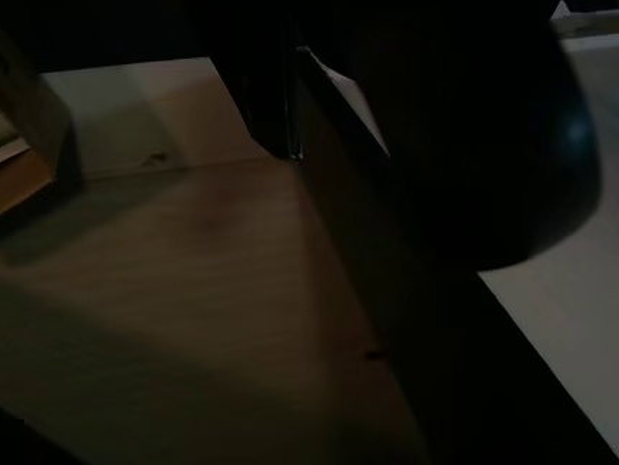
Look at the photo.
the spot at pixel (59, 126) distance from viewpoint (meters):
0.660
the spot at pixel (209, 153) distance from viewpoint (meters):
0.797
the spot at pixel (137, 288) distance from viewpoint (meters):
0.889
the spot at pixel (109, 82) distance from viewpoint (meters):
0.715
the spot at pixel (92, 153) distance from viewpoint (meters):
0.765
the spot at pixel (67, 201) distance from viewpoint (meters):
0.793
